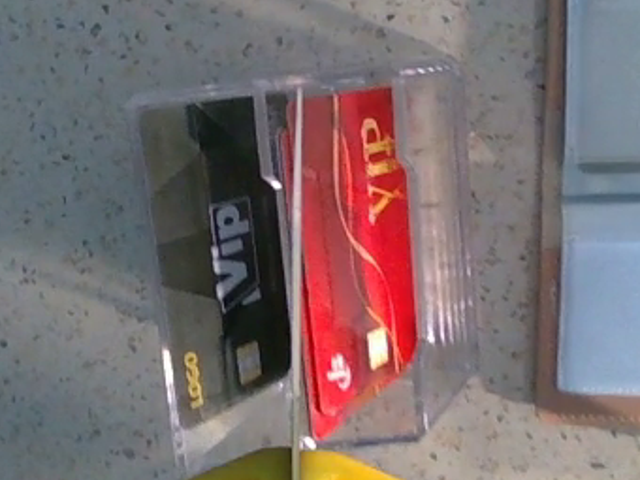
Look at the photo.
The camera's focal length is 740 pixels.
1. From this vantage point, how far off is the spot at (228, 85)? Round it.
0.23 m
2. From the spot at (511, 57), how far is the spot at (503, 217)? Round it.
0.05 m
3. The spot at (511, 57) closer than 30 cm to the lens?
yes
